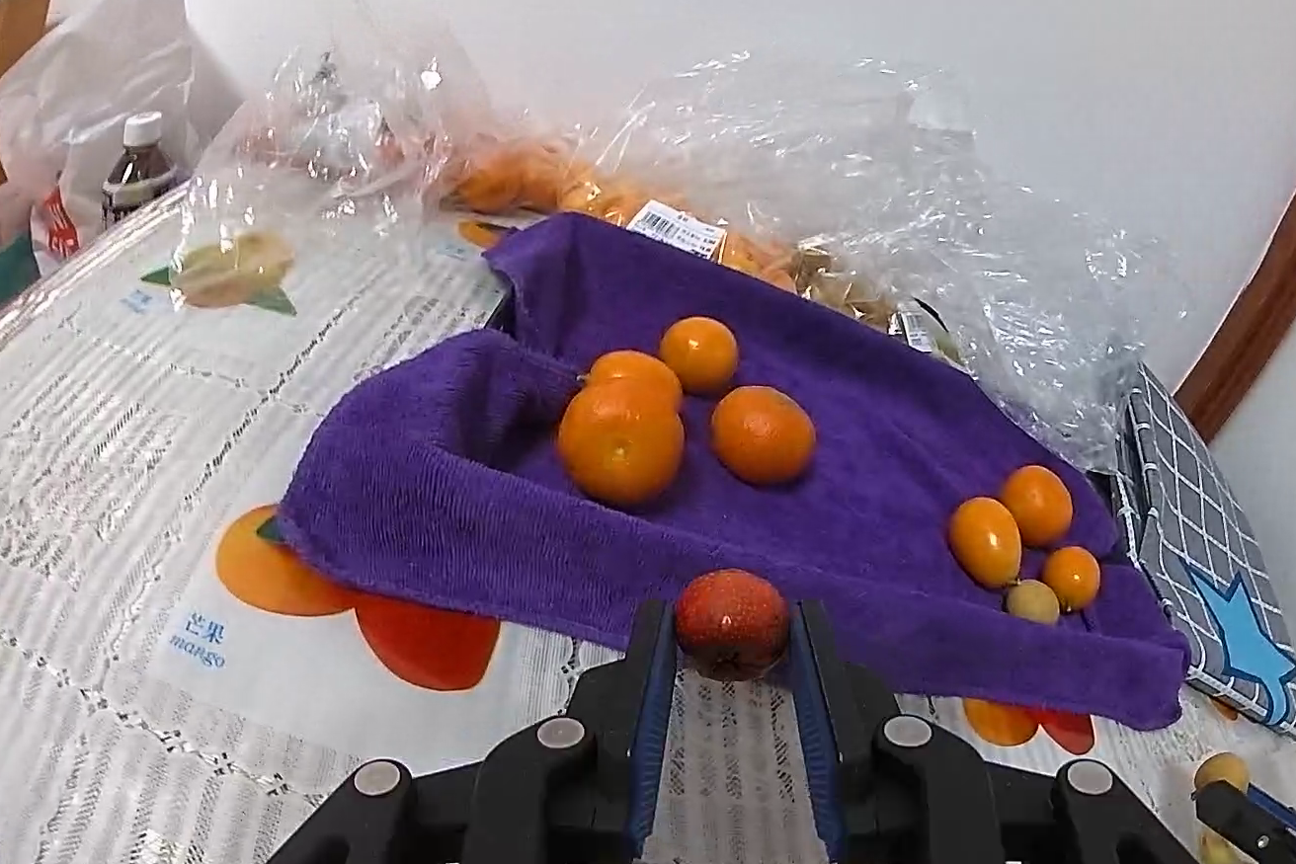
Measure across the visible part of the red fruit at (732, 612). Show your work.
Physical span: about 2.3 cm
Edges: (732, 570), (732, 679)
Apparent span = 679 - 570 = 109 px
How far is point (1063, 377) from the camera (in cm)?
38.2
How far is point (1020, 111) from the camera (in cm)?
42.1
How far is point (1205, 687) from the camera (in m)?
0.271
